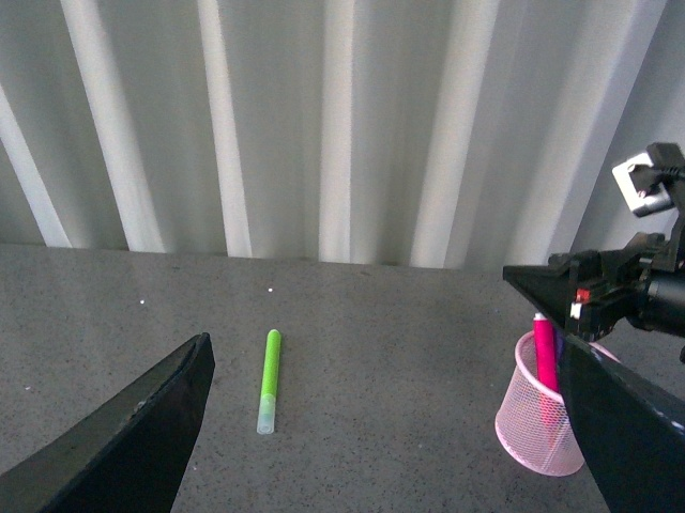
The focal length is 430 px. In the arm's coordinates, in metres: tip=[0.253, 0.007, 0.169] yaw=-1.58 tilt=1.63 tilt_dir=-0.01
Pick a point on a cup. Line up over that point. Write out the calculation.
Cup: at (530, 428)
Going straight down, the gripper lands: below the image
Gap right in the image: about 0.158 m
Gap up in the image: about 0.179 m
Image right, in the arm's axes = (cos(yaw), sin(yaw)) = (cos(-1.58), sin(-1.58)) = (-0.009, -1.000)
Image up, in the arm's axes = (-sin(yaw), cos(yaw)) = (1.000, -0.009)
Move = gap right * image right + gap up * image up = 0.158 * (-0.009, -1.000) + 0.179 * (1.000, -0.009) = (0.178, -0.160) m
Goal = tip + move = (0.253, 0.007) + (0.178, -0.160) = (0.431, -0.153) m
Length of the move = sqrt(0.178^2 + (-0.160)^2) = 0.239 m
Lined up to begin with (within 0.02 m)? 0.239 >= 0.02, so no
